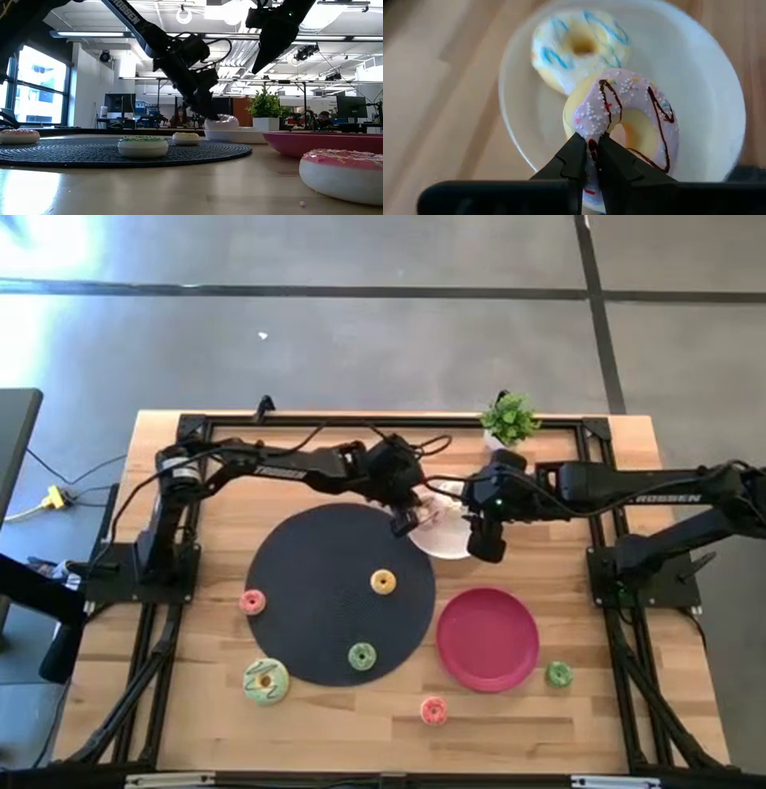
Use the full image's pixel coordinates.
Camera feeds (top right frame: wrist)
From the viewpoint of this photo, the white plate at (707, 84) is 18 centimetres away.
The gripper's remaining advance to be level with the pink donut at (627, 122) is 1 centimetre.
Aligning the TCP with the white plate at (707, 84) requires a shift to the right.
